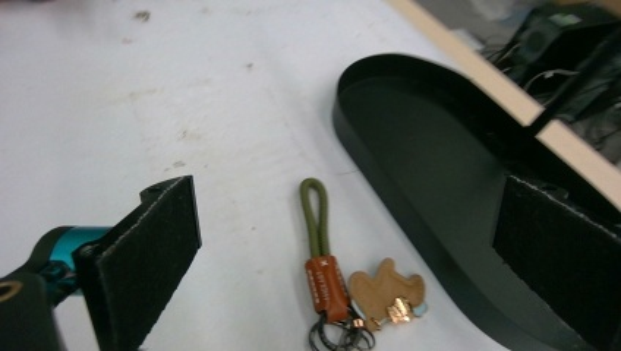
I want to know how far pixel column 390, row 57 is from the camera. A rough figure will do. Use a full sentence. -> From the viewpoint of this photo, pixel column 390, row 57 is 33 centimetres away.
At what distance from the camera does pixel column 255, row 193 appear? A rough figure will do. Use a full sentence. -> From the lens, pixel column 255, row 193 is about 25 centimetres away.
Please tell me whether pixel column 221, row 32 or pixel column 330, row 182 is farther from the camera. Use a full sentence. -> Depth comparison of pixel column 221, row 32 and pixel column 330, row 182: the farther is pixel column 221, row 32.
